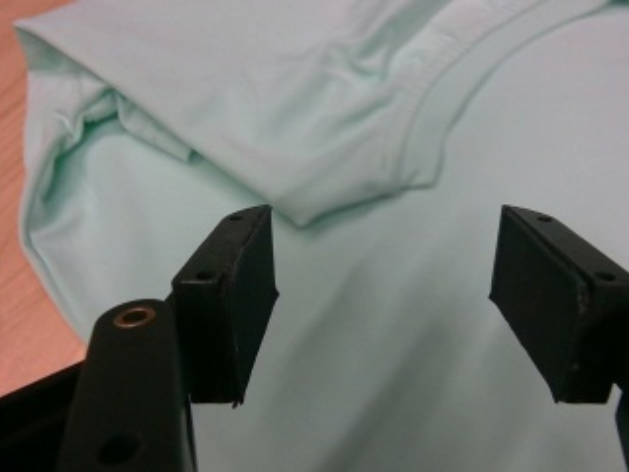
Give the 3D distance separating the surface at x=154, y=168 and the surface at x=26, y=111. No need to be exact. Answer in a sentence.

I get 58 mm.

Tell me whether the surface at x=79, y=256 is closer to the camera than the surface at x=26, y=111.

yes

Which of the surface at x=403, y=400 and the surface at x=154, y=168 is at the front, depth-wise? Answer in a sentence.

I'd say the surface at x=403, y=400.

